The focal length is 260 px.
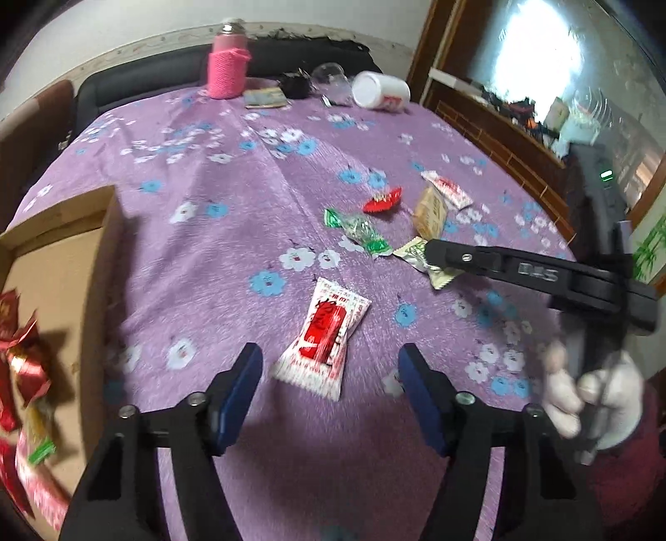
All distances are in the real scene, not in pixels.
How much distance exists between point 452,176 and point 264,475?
407mm

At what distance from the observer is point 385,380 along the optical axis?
14.7 cm

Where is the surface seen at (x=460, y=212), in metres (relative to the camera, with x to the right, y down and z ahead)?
(0.160, -0.082, 0.279)

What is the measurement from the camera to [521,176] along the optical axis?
2.425ft

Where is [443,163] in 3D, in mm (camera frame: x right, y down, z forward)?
(182, -187, 353)

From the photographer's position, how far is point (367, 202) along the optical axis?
0.814 feet

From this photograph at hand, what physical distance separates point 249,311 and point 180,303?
4.8 cm

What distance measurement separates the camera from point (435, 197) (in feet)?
0.793

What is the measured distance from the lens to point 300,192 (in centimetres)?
23.3

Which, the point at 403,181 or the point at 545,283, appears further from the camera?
the point at 403,181

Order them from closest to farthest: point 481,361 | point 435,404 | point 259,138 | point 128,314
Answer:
point 435,404, point 128,314, point 481,361, point 259,138

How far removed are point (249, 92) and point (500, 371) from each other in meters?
0.597

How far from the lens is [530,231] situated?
30.8 centimetres

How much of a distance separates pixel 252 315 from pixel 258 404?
0.182 ft

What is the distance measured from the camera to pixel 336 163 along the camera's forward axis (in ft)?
0.885

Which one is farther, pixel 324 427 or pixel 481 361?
pixel 481 361

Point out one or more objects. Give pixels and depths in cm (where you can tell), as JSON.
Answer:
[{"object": "cardboard tray", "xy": [63, 258]}, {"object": "counter", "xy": [233, 217], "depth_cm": 20.0}, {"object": "pink-sleeved bottle", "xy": [227, 63]}, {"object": "toppled white jar", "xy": [381, 92], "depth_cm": 39.7}]

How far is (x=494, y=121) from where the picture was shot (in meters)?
0.772
